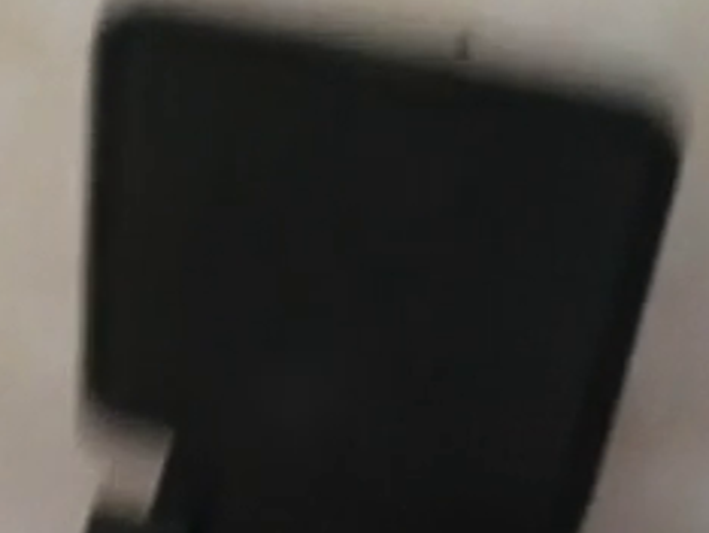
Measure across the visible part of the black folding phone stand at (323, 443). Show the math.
Physical size: about 6.6 cm
Edge pixels: (88, 393), (586, 499)
Apparent size = sqrt((586 - 88)^2 + (499 - 393)^2) = 509 px
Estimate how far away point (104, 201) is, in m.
0.184
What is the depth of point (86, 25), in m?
0.329
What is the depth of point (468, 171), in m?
0.169
